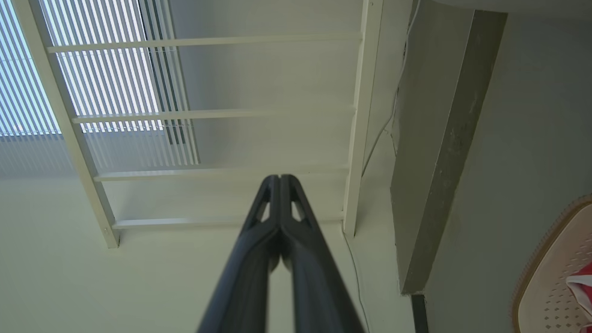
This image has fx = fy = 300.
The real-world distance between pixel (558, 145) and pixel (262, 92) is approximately 0.808m.
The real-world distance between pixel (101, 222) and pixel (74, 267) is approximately 0.216m.
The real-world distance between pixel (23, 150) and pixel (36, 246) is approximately 0.396m.
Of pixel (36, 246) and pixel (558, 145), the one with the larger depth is pixel (36, 246).
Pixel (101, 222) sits 0.981m from the camera.
